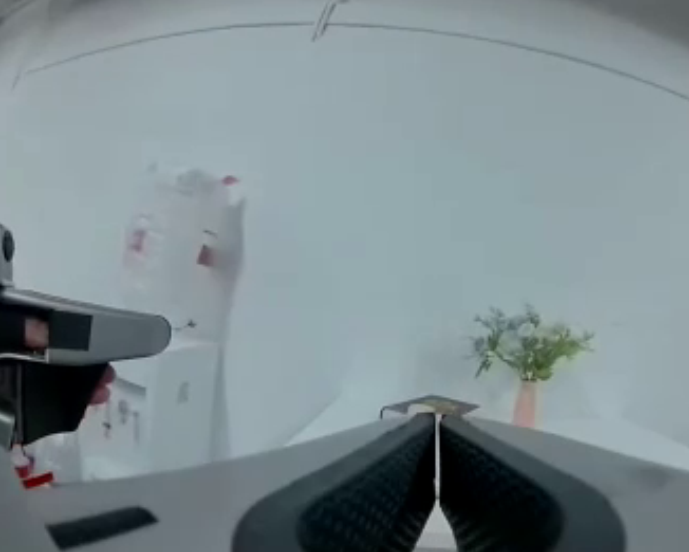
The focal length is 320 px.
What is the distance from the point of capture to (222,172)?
3.850ft

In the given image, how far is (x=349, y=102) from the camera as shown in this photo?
1103 millimetres

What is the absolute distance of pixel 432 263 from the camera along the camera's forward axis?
37.33 inches

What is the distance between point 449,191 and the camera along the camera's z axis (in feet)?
3.18

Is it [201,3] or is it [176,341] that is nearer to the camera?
[176,341]

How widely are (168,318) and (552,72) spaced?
1.60 meters

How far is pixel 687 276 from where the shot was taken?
0.72 m

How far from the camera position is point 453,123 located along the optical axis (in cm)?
100.2

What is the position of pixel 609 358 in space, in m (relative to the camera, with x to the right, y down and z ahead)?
(0.818, 0.278, 0.767)

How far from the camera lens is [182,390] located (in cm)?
87.8

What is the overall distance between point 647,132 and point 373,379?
4.613ft

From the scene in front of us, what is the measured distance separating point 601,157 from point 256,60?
1.45m

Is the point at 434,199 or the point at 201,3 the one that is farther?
the point at 201,3

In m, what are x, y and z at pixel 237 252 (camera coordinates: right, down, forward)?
(-0.361, -0.076, 1.101)

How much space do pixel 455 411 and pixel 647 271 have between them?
831mm

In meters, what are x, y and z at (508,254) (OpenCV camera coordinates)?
(0.501, -0.065, 0.895)

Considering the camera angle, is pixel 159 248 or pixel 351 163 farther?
pixel 351 163

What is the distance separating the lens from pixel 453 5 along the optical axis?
1109 mm

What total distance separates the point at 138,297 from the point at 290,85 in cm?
91.8

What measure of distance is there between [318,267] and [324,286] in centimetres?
6.4

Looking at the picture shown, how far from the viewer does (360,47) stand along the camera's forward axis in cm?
114.1
